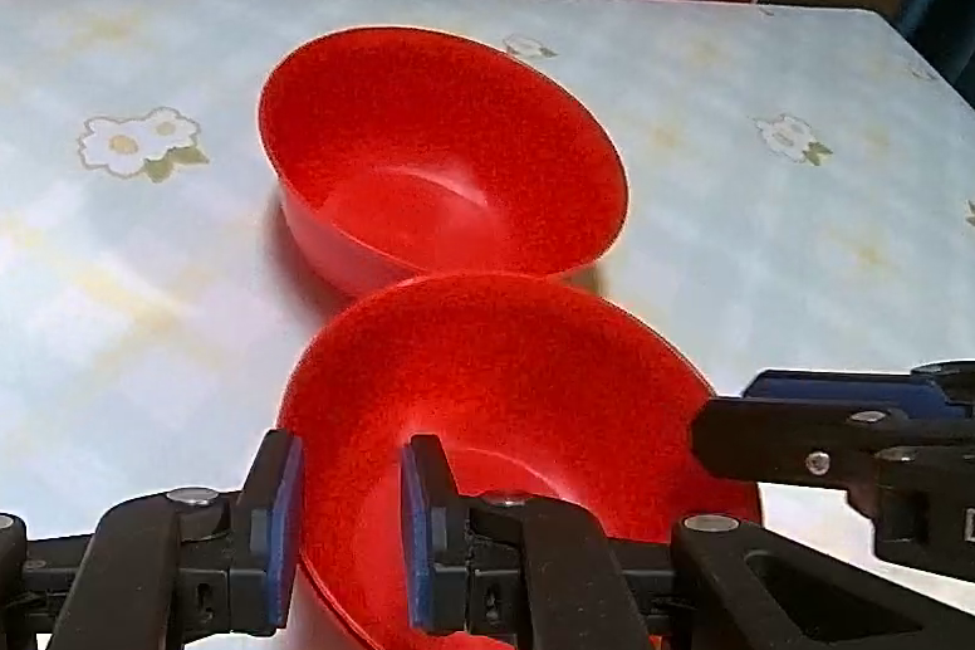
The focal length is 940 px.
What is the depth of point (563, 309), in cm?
23.3
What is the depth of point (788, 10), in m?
0.563
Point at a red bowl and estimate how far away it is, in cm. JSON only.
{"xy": [419, 150], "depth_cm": 34.3}
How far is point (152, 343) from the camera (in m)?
0.276
